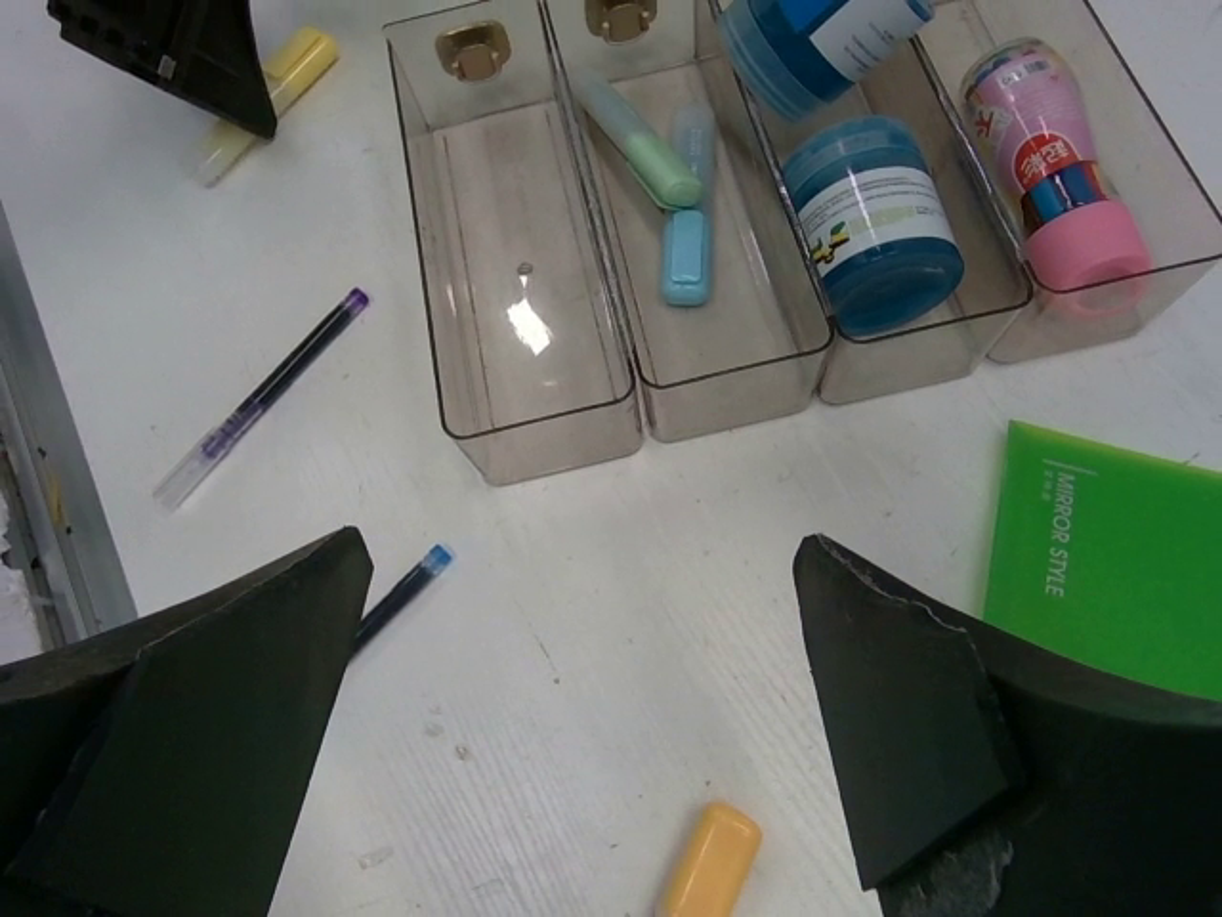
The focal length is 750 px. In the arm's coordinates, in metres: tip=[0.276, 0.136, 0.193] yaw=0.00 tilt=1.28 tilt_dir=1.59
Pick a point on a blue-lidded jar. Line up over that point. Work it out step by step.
Blue-lidded jar: pixel (860, 182)
Going straight down, the gripper lands at: (630, 670)
Error right in the picture ≈ 0.099 m
Error up in the picture ≈ 0.183 m
Picture right, in the arm's axes = (cos(yaw), sin(yaw)) = (cos(0.00), sin(0.00)) = (1.000, 0.000)
Picture up, in the arm's axes = (-sin(yaw), cos(yaw)) = (0.000, 1.000)
Move = error right · picture right + error up · picture up = 0.099 · (1.000, 0.000) + 0.183 · (0.000, 1.000) = (0.099, 0.183) m
Target = tip + move = (0.276, 0.136) + (0.099, 0.183) = (0.375, 0.319) m
Distance to move = √(0.099² + 0.183²) = 0.208 m
Already lined up (within 0.02 m)? 0.208 ≥ 0.02, so no
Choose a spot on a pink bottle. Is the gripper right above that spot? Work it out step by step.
Pink bottle: pixel (1028, 125)
Going straight down, the gripper lands at: (630, 670)
Error right in the picture ≈ 0.184 m
Error up in the picture ≈ 0.230 m
Picture right, in the arm's axes = (cos(yaw), sin(yaw)) = (cos(0.00), sin(0.00)) = (1.000, 0.000)
Picture up, in the arm's axes = (-sin(yaw), cos(yaw)) = (0.000, 1.000)
Move = error right · picture right + error up · picture up = 0.184 · (1.000, 0.000) + 0.230 · (0.000, 1.000) = (0.184, 0.230) m
Target = tip + move = (0.276, 0.136) + (0.184, 0.230) = (0.460, 0.366) m
Distance to move = √(0.184² + 0.230²) = 0.295 m
Lined up (within 0.02 m)? 0.295 ≥ 0.02, so no
